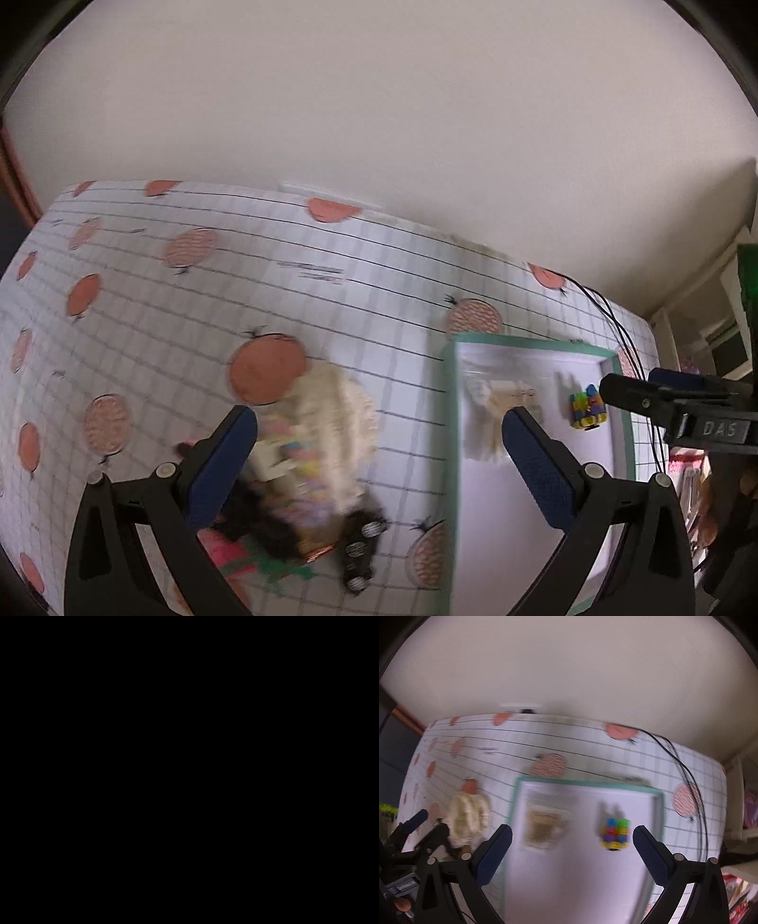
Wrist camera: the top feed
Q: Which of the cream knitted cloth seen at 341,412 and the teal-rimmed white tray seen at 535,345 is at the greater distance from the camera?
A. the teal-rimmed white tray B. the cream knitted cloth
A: A.
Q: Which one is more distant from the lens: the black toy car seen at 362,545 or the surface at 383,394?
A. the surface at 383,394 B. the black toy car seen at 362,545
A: A.
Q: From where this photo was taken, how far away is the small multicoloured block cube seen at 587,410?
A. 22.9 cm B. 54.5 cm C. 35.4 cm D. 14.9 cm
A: A.
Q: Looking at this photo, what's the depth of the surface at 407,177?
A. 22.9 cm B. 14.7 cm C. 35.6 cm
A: C.
